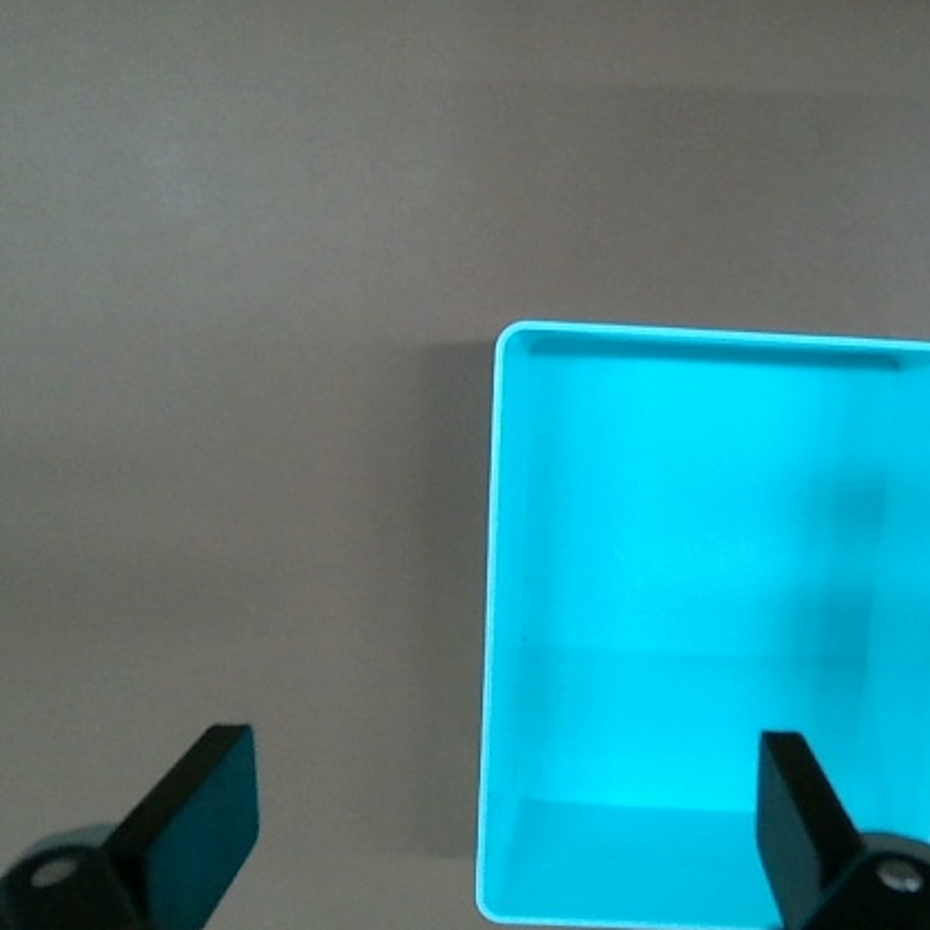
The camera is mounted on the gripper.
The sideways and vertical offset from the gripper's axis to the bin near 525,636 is 1.5 centimeters left and 10.6 centimeters down.
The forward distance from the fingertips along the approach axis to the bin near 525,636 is 35.8 centimeters.
